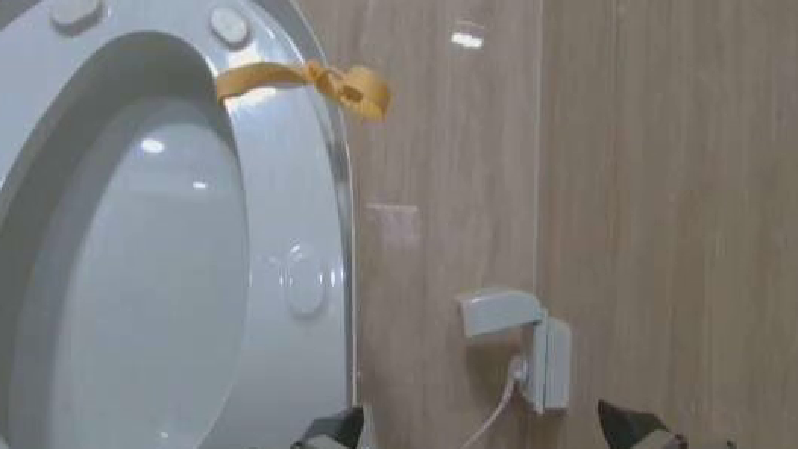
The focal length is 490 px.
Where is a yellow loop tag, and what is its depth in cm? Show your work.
Location: (357, 88)
Edges: (219, 75), (388, 96)
Span in pixels = √((388 - 219)² + (96 - 75)²) = 170 px
Physical span ≈ 15.0 cm
Depth = focal length × physical span / span in pixels = 490 × 15.0 / 170 = 43.2 cm
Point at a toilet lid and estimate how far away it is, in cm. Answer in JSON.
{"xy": [164, 326], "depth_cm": 43.9}
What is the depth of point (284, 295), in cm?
39.5
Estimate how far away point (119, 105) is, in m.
0.449
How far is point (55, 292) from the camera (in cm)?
41.4
